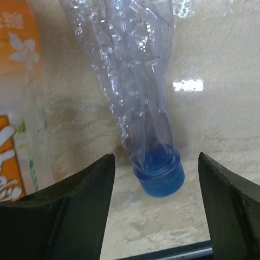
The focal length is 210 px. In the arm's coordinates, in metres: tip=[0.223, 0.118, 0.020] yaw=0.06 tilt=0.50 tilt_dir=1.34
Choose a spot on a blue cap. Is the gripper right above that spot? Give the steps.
Blue cap: at (160, 174)
Where the gripper would land: (156, 158)
Offset right in the image ≈ 0.002 m
Offset up in the image ≈ -0.004 m
Image right, in the arm's axes = (cos(yaw), sin(yaw)) = (cos(0.06), sin(0.06)) = (0.998, 0.060)
Image up, in the arm's axes = (-sin(yaw), cos(yaw)) = (-0.060, 0.998)
Move = offset right × image right + offset up × image up = 0.002 × (0.998, 0.060) + (-0.004) × (-0.060, 0.998) = (0.002, -0.004) m
Goal = tip + move = (0.223, 0.118) + (0.002, -0.004) = (0.225, 0.114) m
Length of the move = √(0.002² + (-0.004)²) = 0.004 m
Lined up (within 0.02 m)? 0.004 < 0.02, so yes
